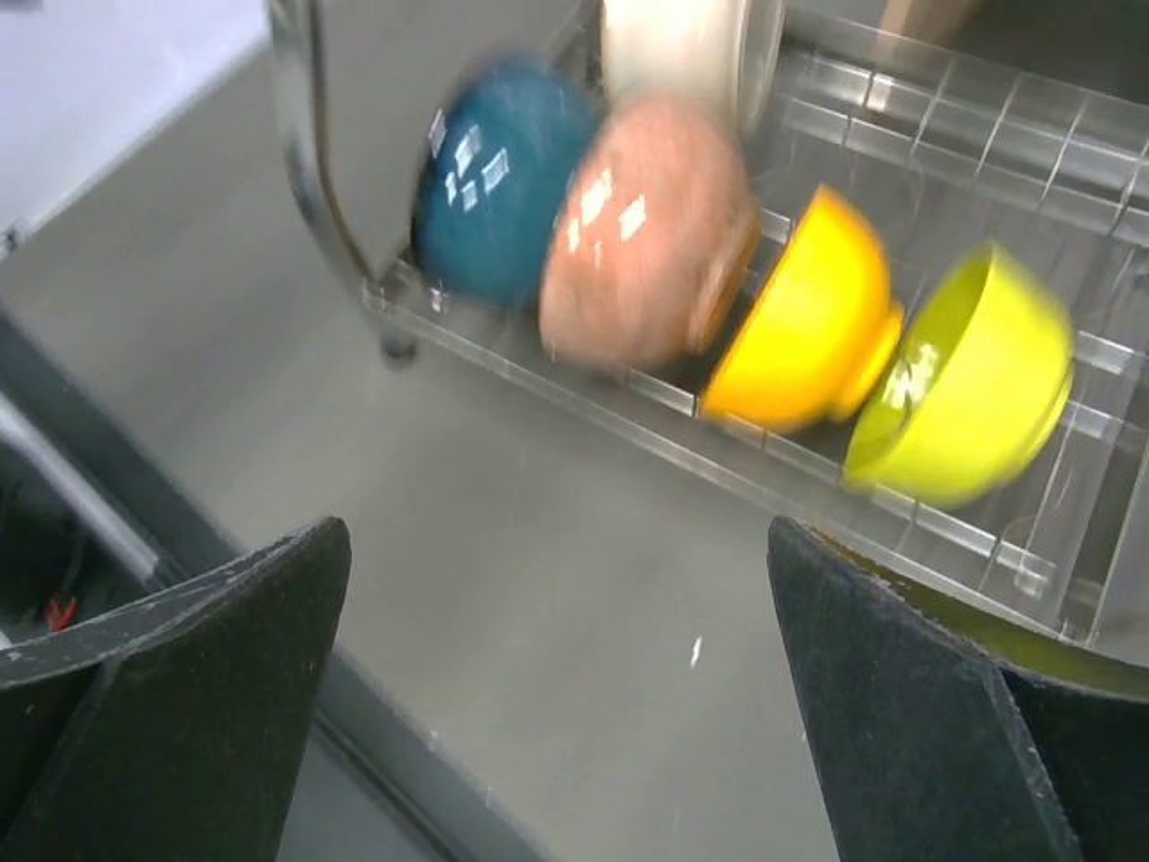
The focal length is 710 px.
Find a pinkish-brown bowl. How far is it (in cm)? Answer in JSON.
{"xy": [656, 228], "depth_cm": 27.8}
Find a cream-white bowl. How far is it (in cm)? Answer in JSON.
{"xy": [701, 49], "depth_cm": 31.7}
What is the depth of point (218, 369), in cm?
44.8
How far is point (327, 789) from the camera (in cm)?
34.1
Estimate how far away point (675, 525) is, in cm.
38.0
